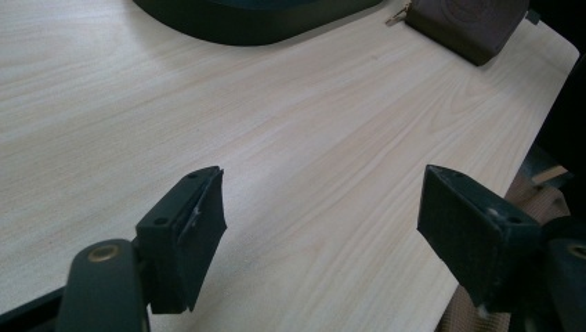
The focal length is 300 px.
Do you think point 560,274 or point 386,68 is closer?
point 560,274

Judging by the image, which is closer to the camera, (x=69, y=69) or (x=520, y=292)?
(x=520, y=292)

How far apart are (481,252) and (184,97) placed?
165mm

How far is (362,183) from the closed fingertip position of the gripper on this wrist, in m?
0.081

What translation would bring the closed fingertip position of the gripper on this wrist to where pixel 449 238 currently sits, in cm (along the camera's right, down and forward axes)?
(3.5, 1.3, -2.9)

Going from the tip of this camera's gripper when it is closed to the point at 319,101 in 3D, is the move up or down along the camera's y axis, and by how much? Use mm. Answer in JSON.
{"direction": "up", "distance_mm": 53}

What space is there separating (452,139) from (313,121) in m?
0.121

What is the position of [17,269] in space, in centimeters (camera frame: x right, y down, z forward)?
(-10.5, 3.9, 11.4)

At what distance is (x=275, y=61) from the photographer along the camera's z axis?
219 mm

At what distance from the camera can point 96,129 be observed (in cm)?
15.1

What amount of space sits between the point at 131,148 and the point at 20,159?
45mm

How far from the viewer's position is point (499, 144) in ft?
0.838

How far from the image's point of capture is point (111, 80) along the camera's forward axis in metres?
0.168

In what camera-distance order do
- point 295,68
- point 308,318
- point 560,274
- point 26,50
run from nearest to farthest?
point 560,274 < point 308,318 < point 26,50 < point 295,68

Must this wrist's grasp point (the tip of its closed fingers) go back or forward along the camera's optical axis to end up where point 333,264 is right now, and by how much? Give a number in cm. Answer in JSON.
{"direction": "forward", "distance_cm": 4.1}

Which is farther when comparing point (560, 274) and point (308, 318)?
point (308, 318)

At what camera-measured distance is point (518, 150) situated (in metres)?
0.261

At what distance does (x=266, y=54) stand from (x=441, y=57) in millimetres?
192

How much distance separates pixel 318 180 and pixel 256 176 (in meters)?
0.037

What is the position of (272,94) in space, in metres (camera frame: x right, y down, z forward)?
(-0.014, -0.048, 0.202)

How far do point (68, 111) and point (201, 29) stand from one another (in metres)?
0.096

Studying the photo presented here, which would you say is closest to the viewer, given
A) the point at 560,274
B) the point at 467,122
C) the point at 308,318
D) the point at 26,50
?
the point at 560,274

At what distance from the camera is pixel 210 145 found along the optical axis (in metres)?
0.167

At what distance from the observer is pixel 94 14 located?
0.188 metres

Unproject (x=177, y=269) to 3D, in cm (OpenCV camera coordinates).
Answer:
(-2.6, 2.3, 6.7)

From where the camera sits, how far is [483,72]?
314 millimetres

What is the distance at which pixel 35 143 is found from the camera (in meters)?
0.138
